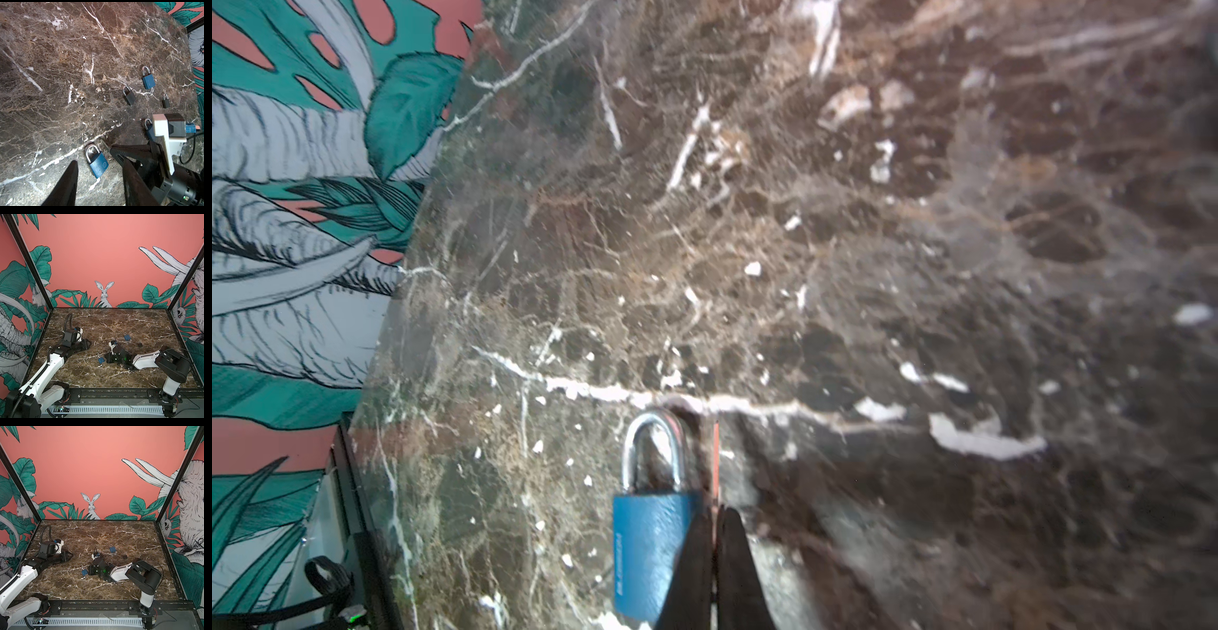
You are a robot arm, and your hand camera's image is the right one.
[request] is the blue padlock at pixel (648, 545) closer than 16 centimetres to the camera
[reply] yes
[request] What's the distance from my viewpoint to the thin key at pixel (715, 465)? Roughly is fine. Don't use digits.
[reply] twelve centimetres
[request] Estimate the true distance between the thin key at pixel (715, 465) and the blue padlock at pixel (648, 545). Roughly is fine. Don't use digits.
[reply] three centimetres
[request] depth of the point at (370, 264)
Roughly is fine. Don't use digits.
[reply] forty-four centimetres
